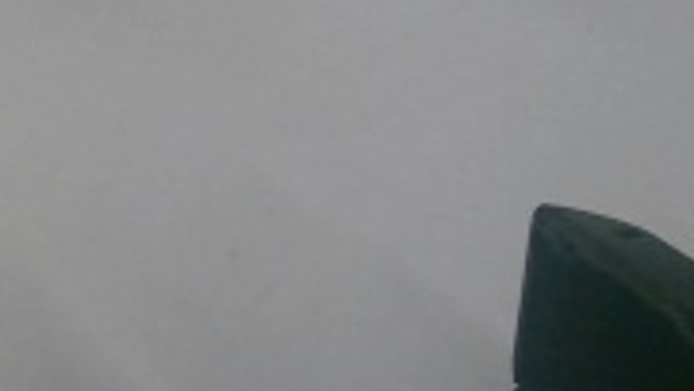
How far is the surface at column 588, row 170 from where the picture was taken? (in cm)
About 19.0 cm from the camera.
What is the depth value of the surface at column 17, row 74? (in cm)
It's roughly 19.0 cm from the lens.
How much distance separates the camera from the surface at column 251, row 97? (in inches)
Roughly 7.6 in from the viewpoint.
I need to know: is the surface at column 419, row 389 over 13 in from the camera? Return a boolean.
false
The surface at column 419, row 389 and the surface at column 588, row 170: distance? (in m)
I get 0.067 m.
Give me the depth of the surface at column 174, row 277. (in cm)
The depth is 15.8 cm.
